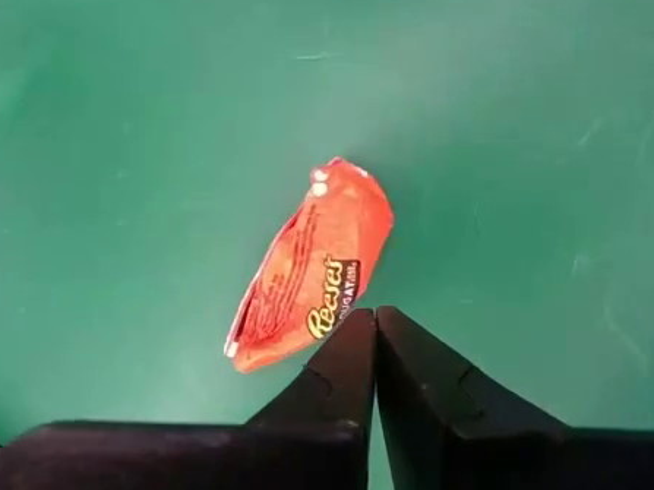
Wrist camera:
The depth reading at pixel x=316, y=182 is 151 mm.
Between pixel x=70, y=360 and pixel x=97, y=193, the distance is 74 mm.
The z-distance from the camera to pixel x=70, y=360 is 201 mm.
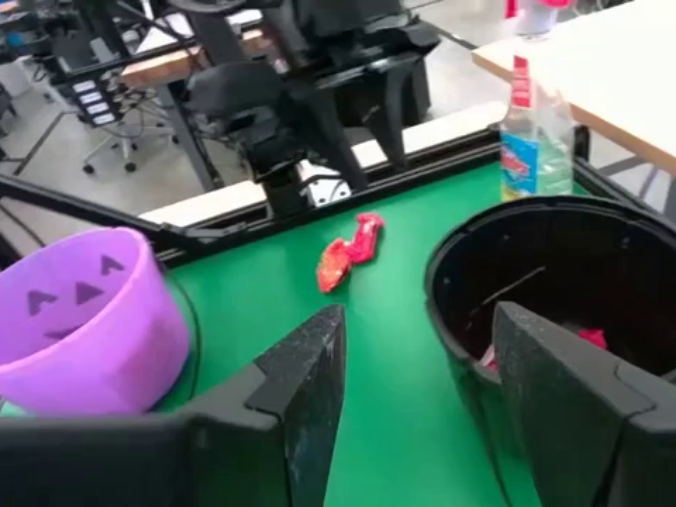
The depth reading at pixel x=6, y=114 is 4485 mm.
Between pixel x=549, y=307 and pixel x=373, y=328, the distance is 172 mm.
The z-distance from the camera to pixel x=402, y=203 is 622 mm.
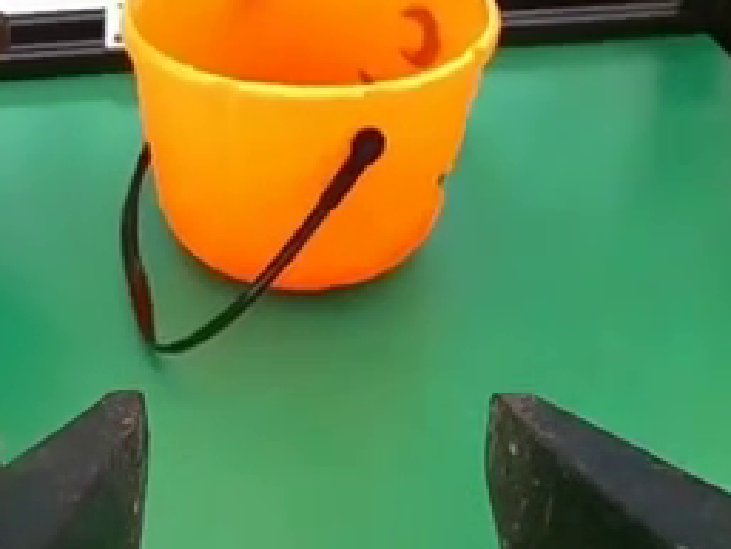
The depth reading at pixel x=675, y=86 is 668 mm.
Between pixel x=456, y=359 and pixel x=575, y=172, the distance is 182 mm.
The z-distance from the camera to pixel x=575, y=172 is 584 mm.
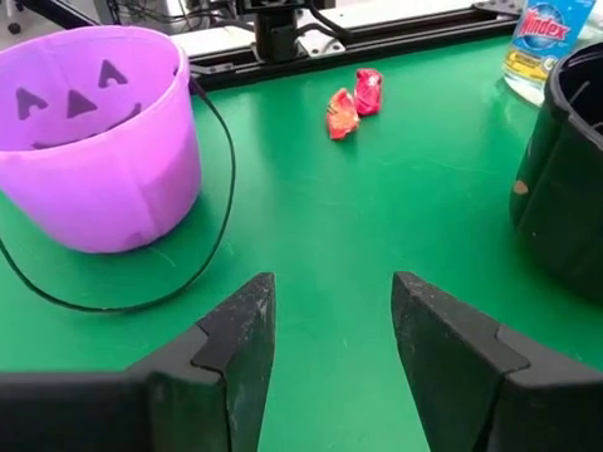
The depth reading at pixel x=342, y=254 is 352 mm.
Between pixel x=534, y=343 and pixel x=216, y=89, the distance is 521 mm.
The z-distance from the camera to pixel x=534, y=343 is 67 mm.
